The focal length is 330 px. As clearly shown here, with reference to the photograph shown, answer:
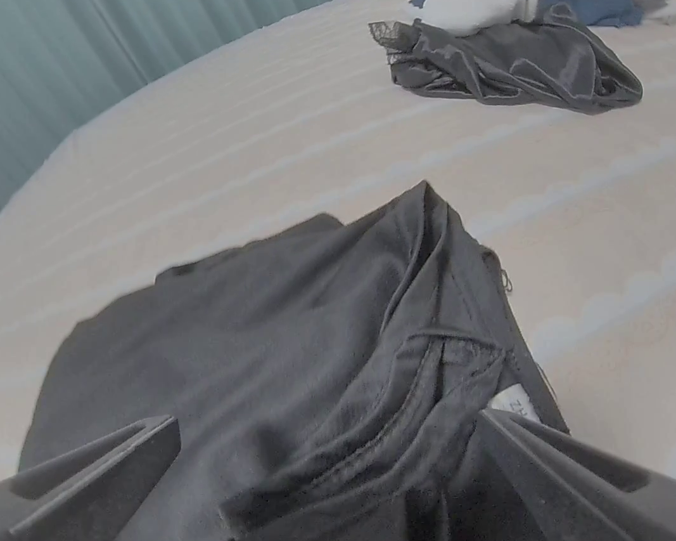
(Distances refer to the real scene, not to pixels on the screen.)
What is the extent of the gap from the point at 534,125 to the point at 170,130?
522 mm

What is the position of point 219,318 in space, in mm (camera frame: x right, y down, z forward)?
(-63, 26, 169)

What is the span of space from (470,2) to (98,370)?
44.6 centimetres

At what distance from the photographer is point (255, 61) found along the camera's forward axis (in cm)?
61.1

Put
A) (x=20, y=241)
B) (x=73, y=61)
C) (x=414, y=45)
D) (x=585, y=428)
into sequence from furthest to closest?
1. (x=73, y=61)
2. (x=20, y=241)
3. (x=414, y=45)
4. (x=585, y=428)

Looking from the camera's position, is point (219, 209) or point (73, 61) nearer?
point (219, 209)

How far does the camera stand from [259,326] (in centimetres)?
15.9

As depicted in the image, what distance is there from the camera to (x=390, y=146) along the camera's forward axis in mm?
256

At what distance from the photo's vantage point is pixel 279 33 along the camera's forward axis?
755mm

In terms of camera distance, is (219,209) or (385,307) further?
(219,209)

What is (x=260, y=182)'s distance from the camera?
0.924 ft

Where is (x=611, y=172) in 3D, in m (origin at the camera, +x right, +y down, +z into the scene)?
(0.179, -0.062, 0.174)

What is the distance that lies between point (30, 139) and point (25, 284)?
1762mm

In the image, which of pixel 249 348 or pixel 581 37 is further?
pixel 581 37

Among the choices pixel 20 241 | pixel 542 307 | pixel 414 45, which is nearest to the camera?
pixel 542 307

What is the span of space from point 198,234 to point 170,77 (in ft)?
3.31

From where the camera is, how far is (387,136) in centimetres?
26.7

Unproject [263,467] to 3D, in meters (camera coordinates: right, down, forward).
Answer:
(-0.027, 0.075, 0.112)

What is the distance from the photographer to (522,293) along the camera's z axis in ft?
0.50

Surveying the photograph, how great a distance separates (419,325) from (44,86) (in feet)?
6.64

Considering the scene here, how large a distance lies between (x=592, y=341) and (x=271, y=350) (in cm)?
14.6

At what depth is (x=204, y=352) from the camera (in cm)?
15.9

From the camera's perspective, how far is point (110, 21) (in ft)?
3.35
